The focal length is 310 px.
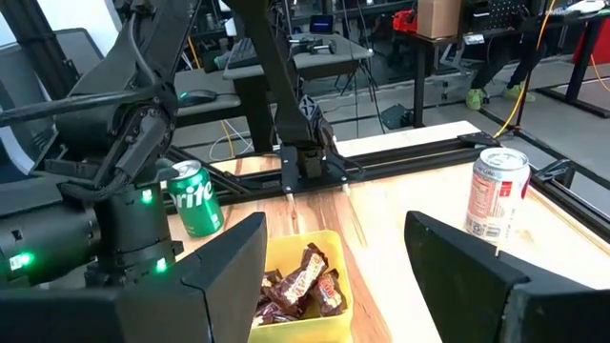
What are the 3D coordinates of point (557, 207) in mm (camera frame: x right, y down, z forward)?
(386, 56, 479)

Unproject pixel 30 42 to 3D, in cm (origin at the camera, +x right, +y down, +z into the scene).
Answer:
(-39.2, -18.0, 42.7)

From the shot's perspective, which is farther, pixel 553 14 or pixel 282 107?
pixel 553 14

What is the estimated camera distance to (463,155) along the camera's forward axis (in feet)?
2.03

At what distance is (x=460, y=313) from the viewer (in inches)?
2.89

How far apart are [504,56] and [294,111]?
8.554ft

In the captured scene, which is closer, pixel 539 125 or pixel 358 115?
pixel 539 125

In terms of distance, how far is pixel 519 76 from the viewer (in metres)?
2.62

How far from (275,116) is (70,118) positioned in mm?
315

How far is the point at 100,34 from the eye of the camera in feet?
9.32

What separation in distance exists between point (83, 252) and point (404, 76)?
12.145ft

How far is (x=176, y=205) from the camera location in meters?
0.48

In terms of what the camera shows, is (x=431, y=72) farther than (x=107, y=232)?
Yes

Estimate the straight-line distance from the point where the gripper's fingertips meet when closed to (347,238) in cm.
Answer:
38.4

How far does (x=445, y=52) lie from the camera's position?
3.07 metres

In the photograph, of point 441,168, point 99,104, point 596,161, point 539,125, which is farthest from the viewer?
point 539,125

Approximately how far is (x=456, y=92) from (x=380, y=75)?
82.0 cm

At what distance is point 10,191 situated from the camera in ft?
0.61

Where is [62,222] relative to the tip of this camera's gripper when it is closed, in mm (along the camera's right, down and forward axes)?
(-170, 14, 86)

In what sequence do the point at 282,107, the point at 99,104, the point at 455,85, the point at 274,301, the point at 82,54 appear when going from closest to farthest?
the point at 99,104 → the point at 274,301 → the point at 282,107 → the point at 82,54 → the point at 455,85

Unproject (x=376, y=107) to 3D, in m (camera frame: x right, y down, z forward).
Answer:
(0.654, -0.638, 3.057)

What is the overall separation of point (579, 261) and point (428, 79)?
3.44 metres

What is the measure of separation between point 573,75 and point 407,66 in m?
1.50

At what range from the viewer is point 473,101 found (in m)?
2.80

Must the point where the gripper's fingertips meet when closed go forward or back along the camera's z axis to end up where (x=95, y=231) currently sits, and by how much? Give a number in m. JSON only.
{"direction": "forward", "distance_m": 0.104}

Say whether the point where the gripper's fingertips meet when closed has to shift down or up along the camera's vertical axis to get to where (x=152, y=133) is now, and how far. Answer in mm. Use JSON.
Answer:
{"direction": "up", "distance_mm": 48}

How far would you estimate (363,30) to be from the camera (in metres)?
3.13
